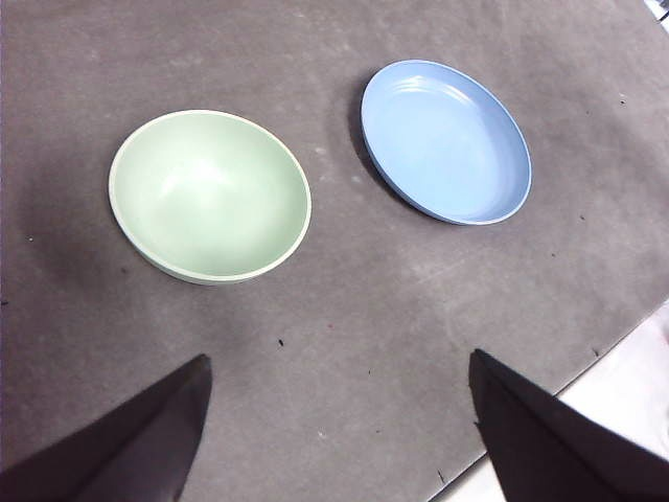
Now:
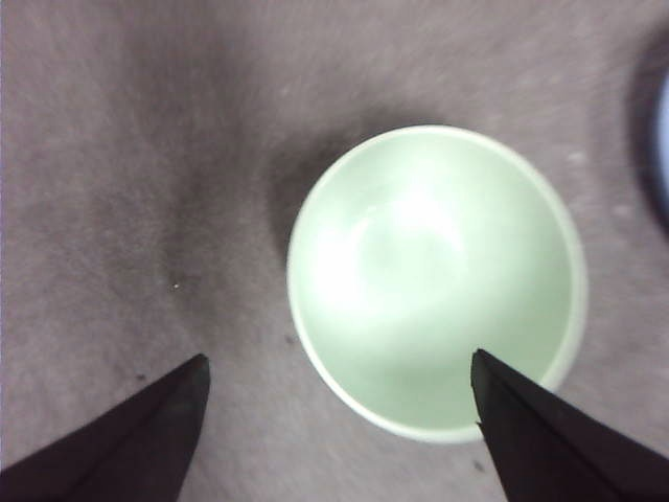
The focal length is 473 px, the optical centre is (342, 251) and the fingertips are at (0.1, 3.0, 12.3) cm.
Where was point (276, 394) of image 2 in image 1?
[116, 307]
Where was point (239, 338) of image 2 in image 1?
[83, 271]
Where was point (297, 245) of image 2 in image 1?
[114, 190]
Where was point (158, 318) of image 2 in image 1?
[16, 261]
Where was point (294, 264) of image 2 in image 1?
[116, 202]
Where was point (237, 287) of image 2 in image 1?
[79, 237]
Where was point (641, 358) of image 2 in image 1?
[383, 263]
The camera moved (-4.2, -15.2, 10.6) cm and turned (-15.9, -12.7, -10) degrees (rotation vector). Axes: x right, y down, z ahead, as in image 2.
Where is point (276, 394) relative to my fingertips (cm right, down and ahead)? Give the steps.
Same point in image 1: (116, 307)
Lens distortion: small
With the camera's turn undone = (116, 307) rotated by (15.9, 12.7, 10) degrees = (237, 147)
Disparity in y = 147 − 394 = -247 px
Pixels from centre = 147 − 251 = -104 px
Depth = (focal length × move down − pixels from centre × move ahead) / disparity = (473 × (-15.2) − (-104) × 10.6) / (-247) = (-7189.6 − (-1102.4)) / (-247) = -6087.2 / (-247) = 24.6 cm
Right of the camera = (x − centre x) × depth / focal length = (276 − 342) × 24.6 / 473 = -3.4 cm
Down from the camera = (y − centre y) × depth / focal length = (394 − 251) × 24.6 / 473 = 7.4 cm
Offset = (right, down, depth) − fingertips = (-3.4, 7.4, 24.6) − (0.1, 3.0, 12.3) = (-3.5, 4.4, 12.3) cm
Between the fingers? no
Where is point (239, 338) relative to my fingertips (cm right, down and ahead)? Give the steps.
Same point in image 1: (83, 271)
Lens distortion: small
With the camera's turn undone = (83, 271) rotated by (15.9, 12.7, 10) degrees = (211, 107)
Disparity in y = 107 − 338 = -231 px
Pixels from centre = 107 − 251 = -144 px
Depth = (focal length × move down − pixels from centre × move ahead) / disparity = (473 × (-15.2) − (-144) × 10.6) / (-231) = (-7189.6 − (-1526.4)) / (-231) = -5663.2 / (-231) = 24.5 cm
Right of the camera = (x − centre x) × depth / focal length = (239 − 342) × 24.5 / 473 = -5.3 cm
Down from the camera = (y − centre y) × depth / focal length = (338 − 251) × 24.5 / 473 = 4.5 cm
Offset = (right, down, depth) − fingertips = (-5.3, 4.5, 24.5) − (0.1, 3.0, 12.3) = (-5.4, 1.5, 12.2) cm
Between the fingers? no
